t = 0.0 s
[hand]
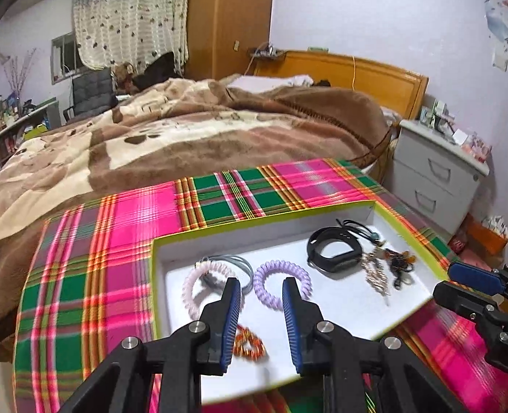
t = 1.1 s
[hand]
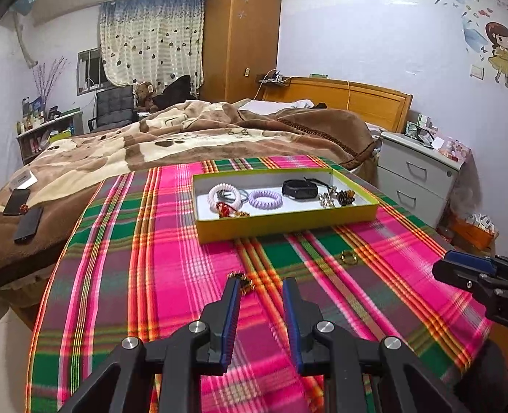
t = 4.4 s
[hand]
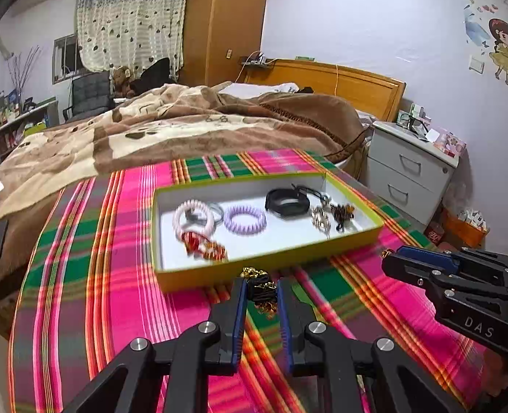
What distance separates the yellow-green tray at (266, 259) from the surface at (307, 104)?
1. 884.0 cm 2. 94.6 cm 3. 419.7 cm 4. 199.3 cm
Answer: 2.
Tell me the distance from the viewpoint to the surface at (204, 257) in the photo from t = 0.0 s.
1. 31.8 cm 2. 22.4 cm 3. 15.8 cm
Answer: 2.
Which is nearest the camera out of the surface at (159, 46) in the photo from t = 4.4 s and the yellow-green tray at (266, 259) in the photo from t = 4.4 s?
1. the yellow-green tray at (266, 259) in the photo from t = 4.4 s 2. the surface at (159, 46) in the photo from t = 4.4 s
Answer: 1.
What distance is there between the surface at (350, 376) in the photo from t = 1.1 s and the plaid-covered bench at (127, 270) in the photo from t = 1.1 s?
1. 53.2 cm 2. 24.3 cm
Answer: 2.
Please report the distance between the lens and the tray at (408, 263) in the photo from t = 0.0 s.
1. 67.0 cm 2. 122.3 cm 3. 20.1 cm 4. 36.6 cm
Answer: 3.
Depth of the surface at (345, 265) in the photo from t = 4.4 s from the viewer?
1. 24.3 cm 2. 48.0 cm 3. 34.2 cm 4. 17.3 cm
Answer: 1.
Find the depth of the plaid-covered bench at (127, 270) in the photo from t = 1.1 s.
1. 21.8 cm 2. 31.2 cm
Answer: 1.
